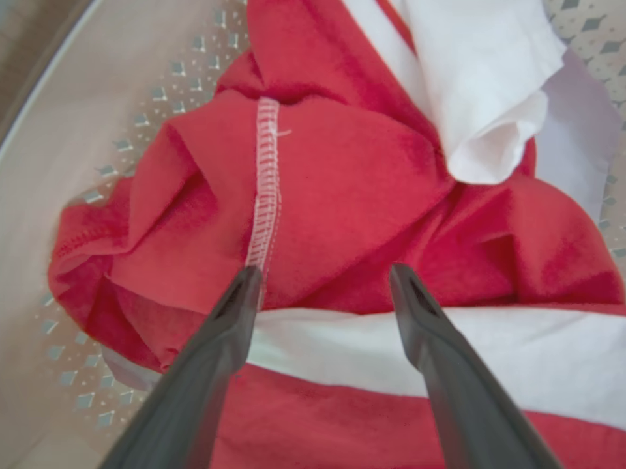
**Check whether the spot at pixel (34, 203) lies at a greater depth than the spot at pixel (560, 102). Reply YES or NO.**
NO

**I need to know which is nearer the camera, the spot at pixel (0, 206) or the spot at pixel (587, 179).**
spot at pixel (0, 206)

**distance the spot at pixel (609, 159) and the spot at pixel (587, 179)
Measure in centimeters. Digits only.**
1.4

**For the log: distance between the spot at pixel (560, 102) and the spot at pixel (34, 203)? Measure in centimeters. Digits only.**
24.5

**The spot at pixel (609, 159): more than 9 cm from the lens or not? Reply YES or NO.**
YES

